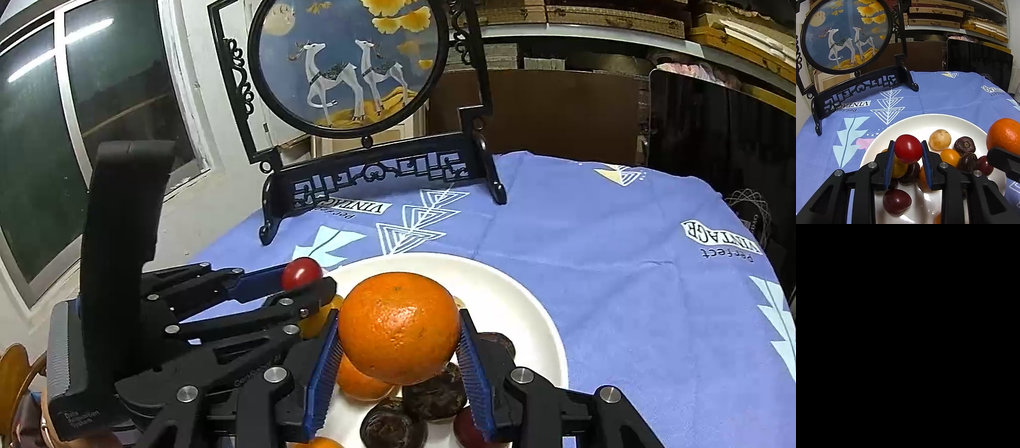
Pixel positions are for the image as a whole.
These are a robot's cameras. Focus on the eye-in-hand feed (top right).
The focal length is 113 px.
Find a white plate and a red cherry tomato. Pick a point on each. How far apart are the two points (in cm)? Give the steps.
White plate: pixel (909, 124), depth ≈ 23.9 cm
Red cherry tomato: pixel (908, 148), depth ≈ 10.1 cm
Offset in the image plane ≈ 1.3 cm
Depth offset = 23.9 - 10.1 = 13.8 cm
Straight-line distance = √(offset in the image plane² + depth offset²) = √(1.3² + 13.8²) = 13.9 cm
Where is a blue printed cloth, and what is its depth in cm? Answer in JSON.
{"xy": [946, 98], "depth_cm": 36.4}
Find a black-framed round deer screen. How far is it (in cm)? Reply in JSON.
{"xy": [845, 36], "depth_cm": 23.5}
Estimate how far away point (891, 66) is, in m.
0.387
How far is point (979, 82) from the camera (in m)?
0.448
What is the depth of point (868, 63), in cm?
32.8
